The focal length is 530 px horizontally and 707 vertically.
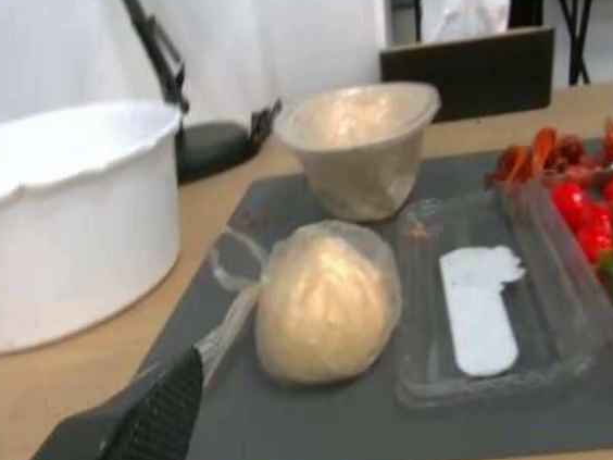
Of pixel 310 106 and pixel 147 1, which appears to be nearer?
pixel 310 106

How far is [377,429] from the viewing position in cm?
26.2

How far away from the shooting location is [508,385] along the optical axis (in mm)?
253

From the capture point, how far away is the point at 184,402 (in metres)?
0.111

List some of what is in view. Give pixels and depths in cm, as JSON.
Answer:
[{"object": "white basin", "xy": [16, 218], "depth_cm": 36.1}, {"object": "beige paper bowl", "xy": [362, 147], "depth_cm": 40.4}]

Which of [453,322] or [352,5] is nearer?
[453,322]

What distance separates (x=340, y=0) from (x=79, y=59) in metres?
0.415

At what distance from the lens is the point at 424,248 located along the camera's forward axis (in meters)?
0.411

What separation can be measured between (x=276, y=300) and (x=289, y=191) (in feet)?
0.939

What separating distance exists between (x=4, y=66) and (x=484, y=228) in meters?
0.802

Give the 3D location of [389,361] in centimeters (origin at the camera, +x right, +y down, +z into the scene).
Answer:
(4.9, 5.8, 30.5)

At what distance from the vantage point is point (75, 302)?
0.397 m

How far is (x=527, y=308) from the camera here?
0.313 meters

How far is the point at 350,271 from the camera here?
0.991 ft

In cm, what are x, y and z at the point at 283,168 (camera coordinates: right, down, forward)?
(-2.7, -5.5, 66.8)

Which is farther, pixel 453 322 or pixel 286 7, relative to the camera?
pixel 286 7

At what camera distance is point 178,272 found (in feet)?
1.528

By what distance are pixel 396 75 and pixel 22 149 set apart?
429 mm
